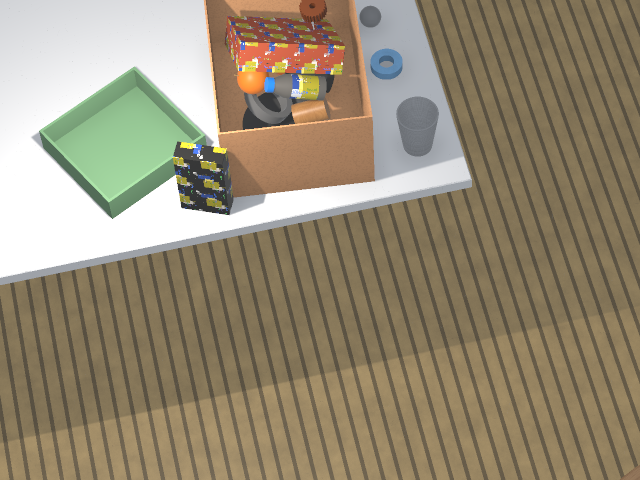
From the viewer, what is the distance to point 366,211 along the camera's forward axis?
5058mm

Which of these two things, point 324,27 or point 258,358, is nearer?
point 324,27

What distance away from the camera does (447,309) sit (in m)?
4.90

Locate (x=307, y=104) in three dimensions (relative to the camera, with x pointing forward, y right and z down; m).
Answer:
(4.277, -0.025, -0.270)

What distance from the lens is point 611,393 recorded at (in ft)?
15.64

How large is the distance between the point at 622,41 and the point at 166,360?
1406mm

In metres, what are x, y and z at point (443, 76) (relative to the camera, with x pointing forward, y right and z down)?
(5.265, 0.303, -0.401)

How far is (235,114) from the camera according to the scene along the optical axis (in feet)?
14.50

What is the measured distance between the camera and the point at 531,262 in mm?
4963

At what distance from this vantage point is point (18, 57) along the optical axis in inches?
178.29

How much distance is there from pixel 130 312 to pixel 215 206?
0.74m

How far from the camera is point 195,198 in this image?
4261mm

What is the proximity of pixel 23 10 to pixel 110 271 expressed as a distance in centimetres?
70.7

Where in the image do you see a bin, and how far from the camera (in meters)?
(120, 141), 4.395 meters

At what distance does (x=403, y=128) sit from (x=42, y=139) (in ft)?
2.42

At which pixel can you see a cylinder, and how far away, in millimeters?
[310,111], 4271 millimeters

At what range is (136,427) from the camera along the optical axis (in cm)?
477.1
